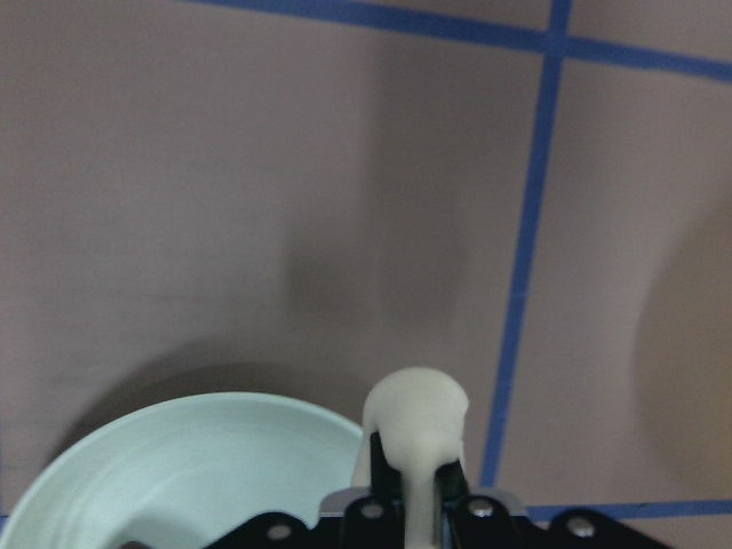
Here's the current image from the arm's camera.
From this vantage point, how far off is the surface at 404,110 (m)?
0.238m

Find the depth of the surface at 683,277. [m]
0.280m

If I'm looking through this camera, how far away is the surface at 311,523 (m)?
0.263m

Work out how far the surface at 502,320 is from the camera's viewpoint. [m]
0.266m

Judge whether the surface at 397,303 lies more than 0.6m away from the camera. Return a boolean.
false

